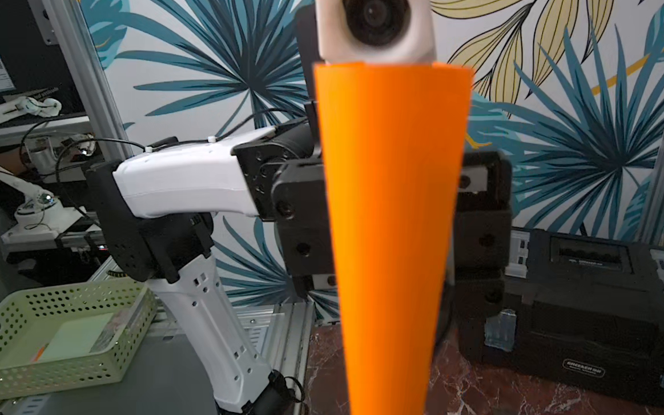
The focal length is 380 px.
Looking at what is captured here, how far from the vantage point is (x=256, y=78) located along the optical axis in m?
0.673

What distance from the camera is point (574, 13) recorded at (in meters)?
0.577

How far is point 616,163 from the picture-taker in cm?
68.7

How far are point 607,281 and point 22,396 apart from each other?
1.041 meters

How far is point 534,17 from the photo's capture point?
586 millimetres

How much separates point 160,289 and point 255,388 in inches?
6.82

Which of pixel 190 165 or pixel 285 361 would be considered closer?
pixel 190 165

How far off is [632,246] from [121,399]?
0.941 metres

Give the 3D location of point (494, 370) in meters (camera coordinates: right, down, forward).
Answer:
(0.296, 0.276, 0.662)

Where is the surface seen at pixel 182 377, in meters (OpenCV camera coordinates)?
(-0.275, 0.299, 0.769)

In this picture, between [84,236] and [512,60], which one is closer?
[512,60]

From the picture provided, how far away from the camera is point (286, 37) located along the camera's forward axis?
0.638 meters

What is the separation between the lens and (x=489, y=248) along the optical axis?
0.530ft

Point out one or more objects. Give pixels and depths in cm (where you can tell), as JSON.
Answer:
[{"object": "paper", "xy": [390, 257]}, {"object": "black toolbox", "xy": [604, 311], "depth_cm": 51.5}, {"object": "pale green basket", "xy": [40, 341], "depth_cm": 89.6}]

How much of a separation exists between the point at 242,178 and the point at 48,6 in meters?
0.528

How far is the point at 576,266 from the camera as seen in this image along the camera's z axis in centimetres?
59.0

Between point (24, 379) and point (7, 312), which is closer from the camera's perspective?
point (24, 379)

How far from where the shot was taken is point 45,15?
2.482ft
